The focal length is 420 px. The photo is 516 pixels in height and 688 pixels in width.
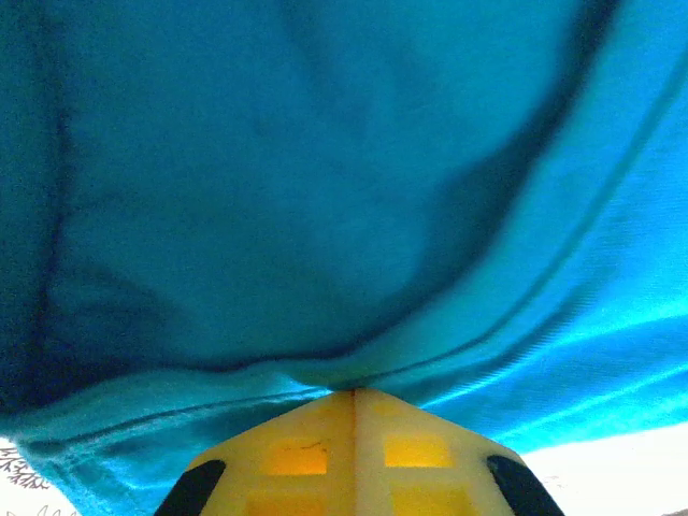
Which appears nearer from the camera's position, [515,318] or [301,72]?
[301,72]

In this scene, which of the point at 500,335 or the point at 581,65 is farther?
the point at 500,335

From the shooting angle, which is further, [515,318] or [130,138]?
[515,318]

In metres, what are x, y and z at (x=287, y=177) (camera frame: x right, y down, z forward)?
(-0.010, -0.013, 0.070)

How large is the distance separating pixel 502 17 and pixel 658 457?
18.7 centimetres

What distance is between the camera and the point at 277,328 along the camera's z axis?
83 mm

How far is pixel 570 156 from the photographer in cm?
7.4

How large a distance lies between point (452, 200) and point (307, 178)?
0.089 ft

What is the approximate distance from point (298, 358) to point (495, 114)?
59 mm

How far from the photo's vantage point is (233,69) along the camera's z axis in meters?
0.064

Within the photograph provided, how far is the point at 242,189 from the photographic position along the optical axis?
0.071 m

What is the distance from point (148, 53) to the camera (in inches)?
2.50

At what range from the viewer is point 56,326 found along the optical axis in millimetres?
75

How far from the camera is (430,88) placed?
6.7 cm

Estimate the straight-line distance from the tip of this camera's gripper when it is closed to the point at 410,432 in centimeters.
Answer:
2.4

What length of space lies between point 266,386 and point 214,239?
0.104 ft

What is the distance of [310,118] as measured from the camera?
6.7cm

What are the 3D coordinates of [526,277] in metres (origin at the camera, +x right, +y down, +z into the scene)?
(0.037, 0.004, 0.085)

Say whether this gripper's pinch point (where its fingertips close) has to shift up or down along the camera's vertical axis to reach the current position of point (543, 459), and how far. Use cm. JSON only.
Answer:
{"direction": "down", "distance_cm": 3.9}

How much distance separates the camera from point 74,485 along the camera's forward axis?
90 mm

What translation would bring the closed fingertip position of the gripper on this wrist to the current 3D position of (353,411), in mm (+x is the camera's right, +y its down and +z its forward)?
(-1, -5, -14)

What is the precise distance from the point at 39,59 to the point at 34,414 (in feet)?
0.202

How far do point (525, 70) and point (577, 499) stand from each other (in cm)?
17.6

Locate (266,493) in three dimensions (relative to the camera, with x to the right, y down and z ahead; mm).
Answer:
(-12, 34, 59)

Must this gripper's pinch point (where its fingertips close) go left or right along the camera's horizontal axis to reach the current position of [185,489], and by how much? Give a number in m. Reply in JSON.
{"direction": "left", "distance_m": 0.024}
